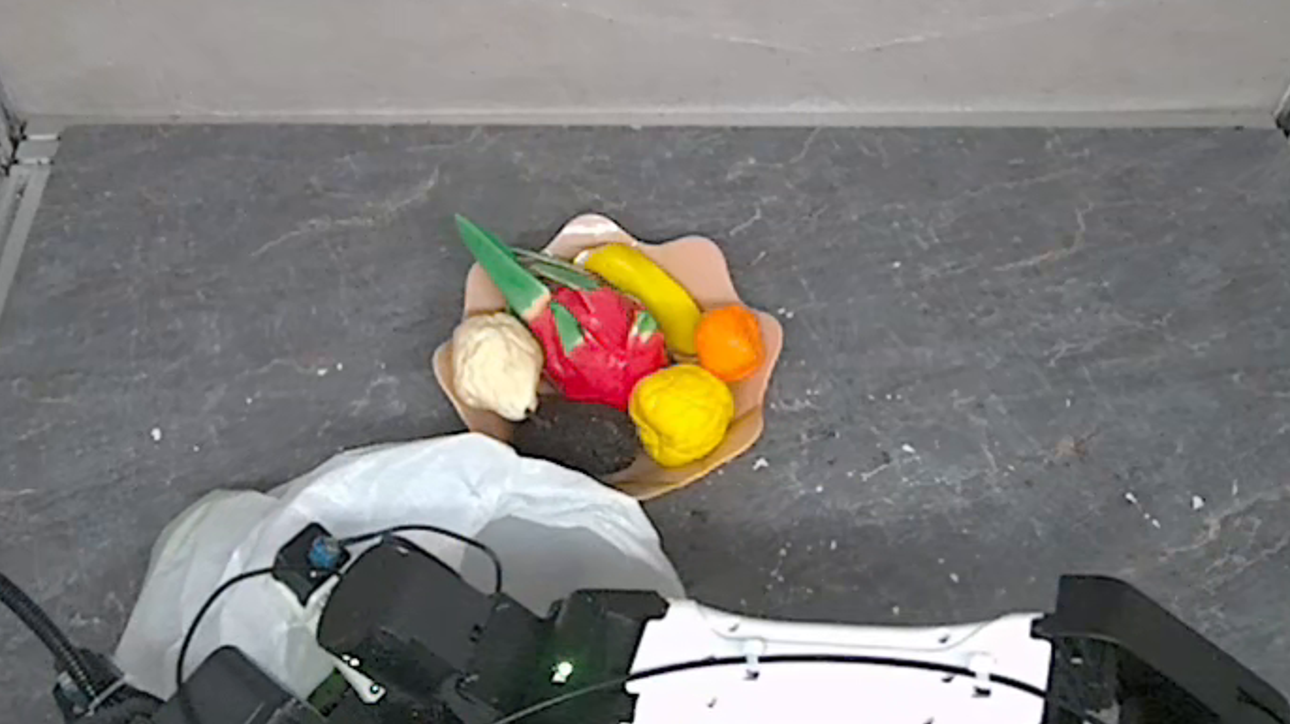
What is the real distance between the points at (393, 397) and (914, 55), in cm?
54.3
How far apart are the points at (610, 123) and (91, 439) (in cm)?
51.0
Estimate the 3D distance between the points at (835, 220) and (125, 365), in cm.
59.2
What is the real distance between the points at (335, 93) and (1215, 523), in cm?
80.2
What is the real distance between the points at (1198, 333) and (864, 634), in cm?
67.0
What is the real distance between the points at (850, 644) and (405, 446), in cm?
35.2
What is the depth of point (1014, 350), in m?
1.08
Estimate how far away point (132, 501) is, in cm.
99.5
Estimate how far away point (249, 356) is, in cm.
107.7
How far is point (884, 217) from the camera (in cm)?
116.6
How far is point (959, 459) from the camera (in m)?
1.01
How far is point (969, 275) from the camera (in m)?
1.12
